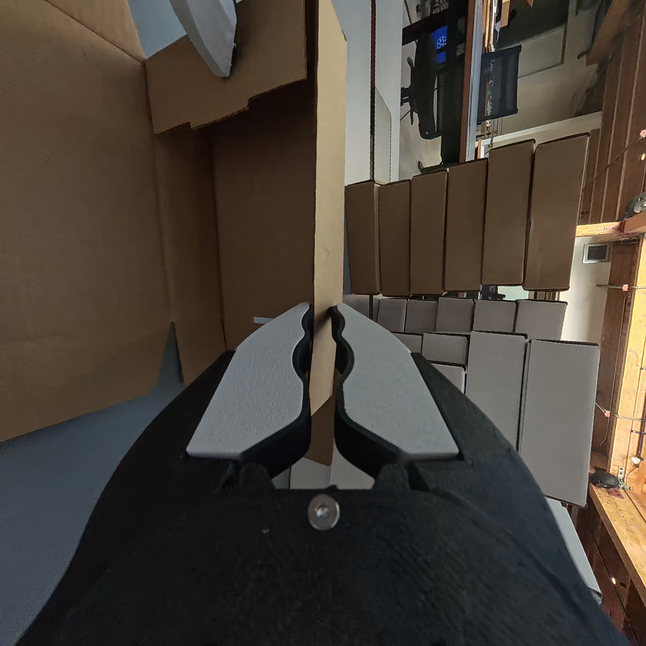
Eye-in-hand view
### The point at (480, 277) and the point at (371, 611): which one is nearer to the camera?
The point at (371, 611)

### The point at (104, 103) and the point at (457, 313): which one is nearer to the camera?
The point at (104, 103)

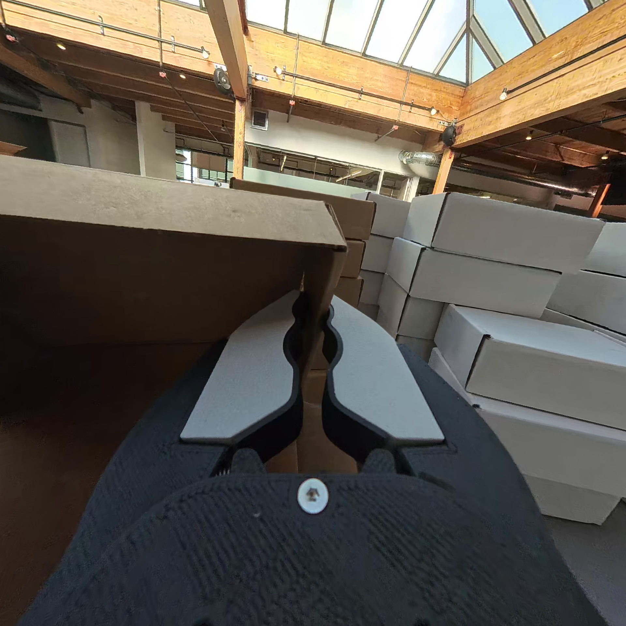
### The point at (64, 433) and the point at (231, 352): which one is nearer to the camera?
The point at (231, 352)

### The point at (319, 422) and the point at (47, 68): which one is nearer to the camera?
The point at (319, 422)

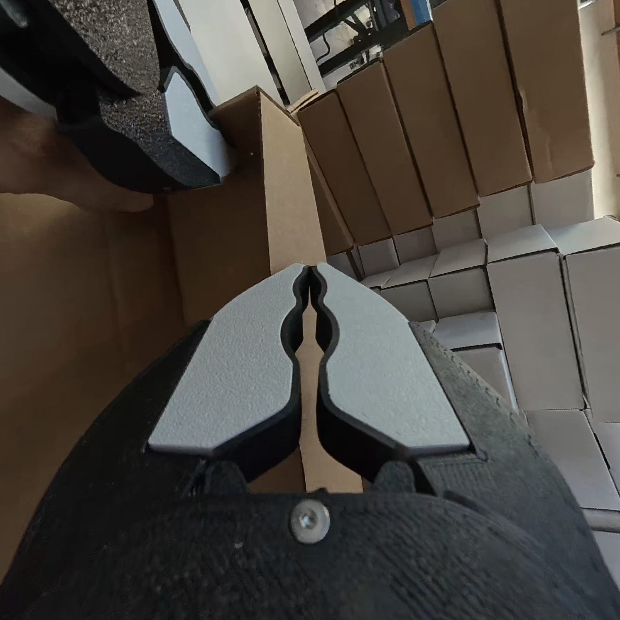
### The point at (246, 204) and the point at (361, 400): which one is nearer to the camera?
The point at (361, 400)

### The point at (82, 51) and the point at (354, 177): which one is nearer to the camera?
The point at (82, 51)

